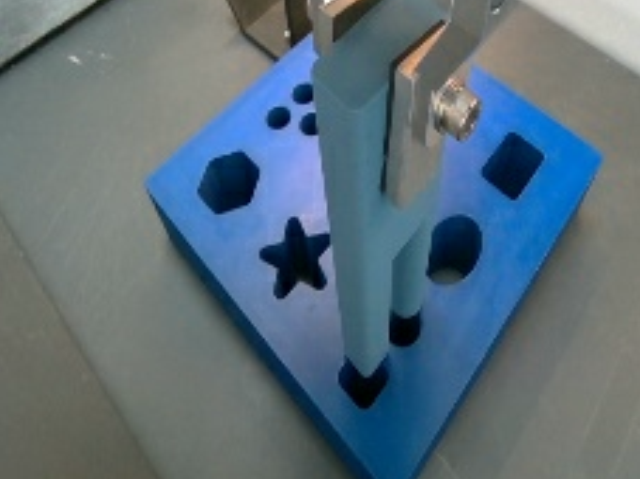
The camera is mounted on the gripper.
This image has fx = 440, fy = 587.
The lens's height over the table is 28.2 centimetres.
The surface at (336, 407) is 4.9 centimetres above the table.
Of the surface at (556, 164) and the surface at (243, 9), the surface at (243, 9) is lower.
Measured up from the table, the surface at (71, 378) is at 1.7 centimetres.
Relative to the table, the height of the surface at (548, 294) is 0.0 centimetres.
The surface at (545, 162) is 4.9 centimetres above the table.
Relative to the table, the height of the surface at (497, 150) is 4.6 centimetres.
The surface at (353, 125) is 19.9 centimetres above the table.
